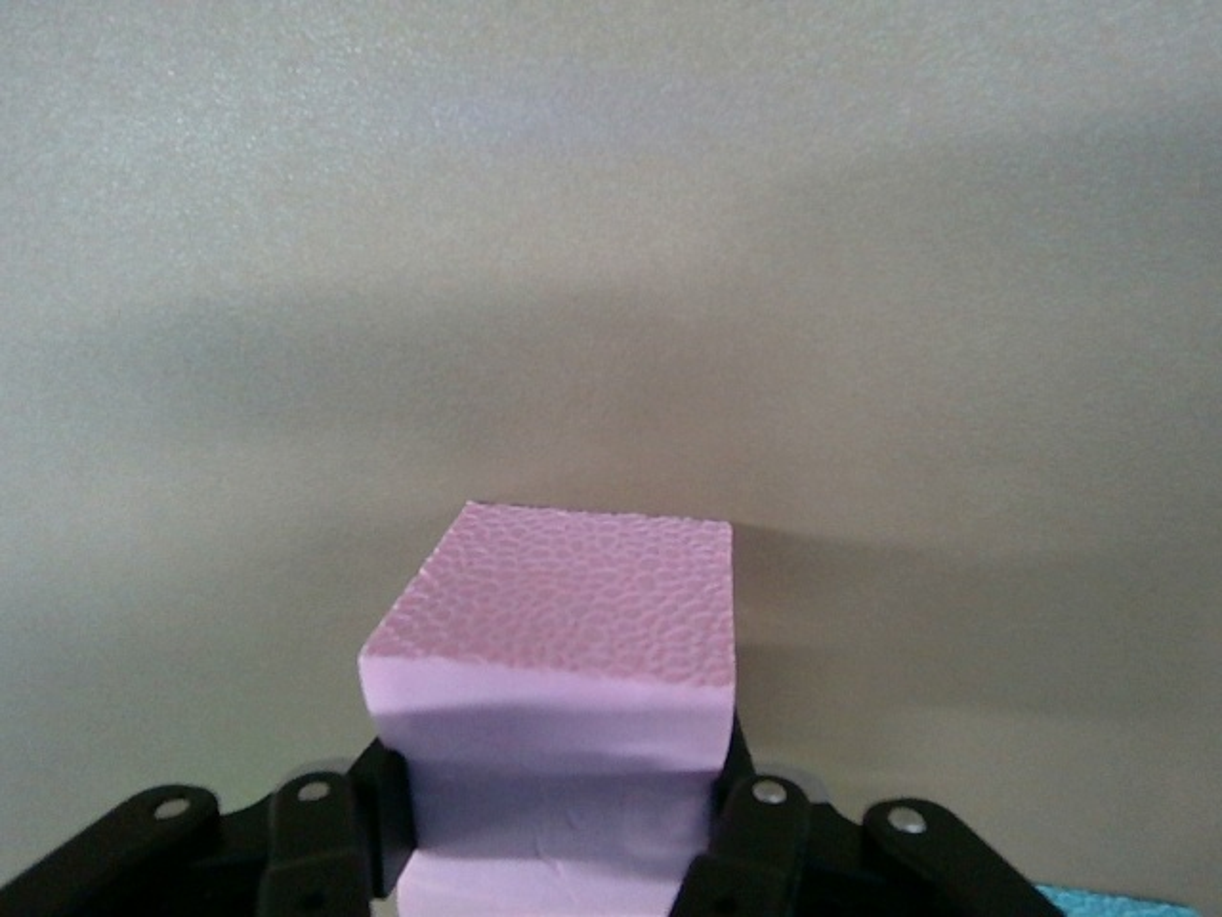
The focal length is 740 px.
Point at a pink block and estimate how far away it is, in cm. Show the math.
Position in the image: (548, 667)
Edges: (371, 710), (732, 710)
Apparent size = 732 - 371 = 361 px
Actual size ≈ 5.7 cm
Distance from the camera = focal length * actual size / apparent size = 740 * 5.7 / 361 = 11.7 cm
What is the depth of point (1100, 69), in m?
0.12
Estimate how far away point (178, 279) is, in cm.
15.8
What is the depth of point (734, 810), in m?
0.11
